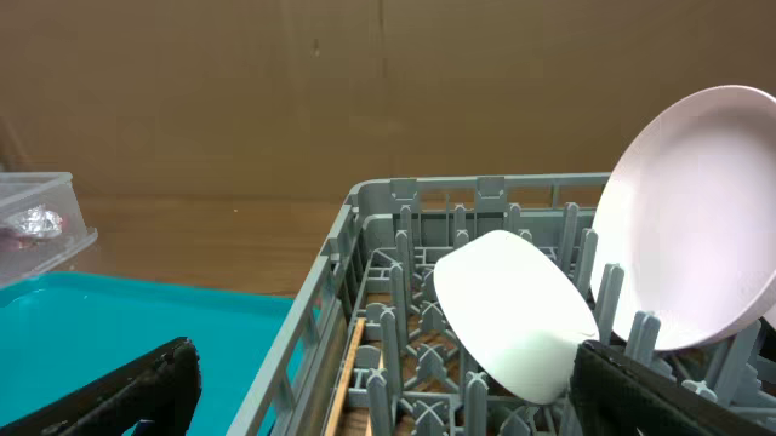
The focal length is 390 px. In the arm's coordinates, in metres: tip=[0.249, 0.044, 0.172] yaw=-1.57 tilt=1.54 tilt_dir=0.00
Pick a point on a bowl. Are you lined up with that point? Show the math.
Bowl: at (515, 315)
Spot straight below the gripper: below the image
Offset right in the image ≈ 0.068 m
Offset up in the image ≈ 0.105 m
Image right, in the arm's axes = (cos(yaw), sin(yaw)) = (cos(-1.57), sin(-1.57)) = (0.001, -1.000)
Image up, in the arm's axes = (-sin(yaw), cos(yaw)) = (1.000, 0.001)
Move = offset right × image right + offset up × image up = 0.068 × (0.001, -1.000) + 0.105 × (1.000, 0.001) = (0.105, -0.068) m
New position = tip + move = (0.249, 0.044) + (0.105, -0.068) = (0.354, -0.024) m
Length of the move = √(0.105² + (-0.068)²) = 0.125 m
Lined up (within 0.02 m)? 0.125 ≥ 0.02, so no
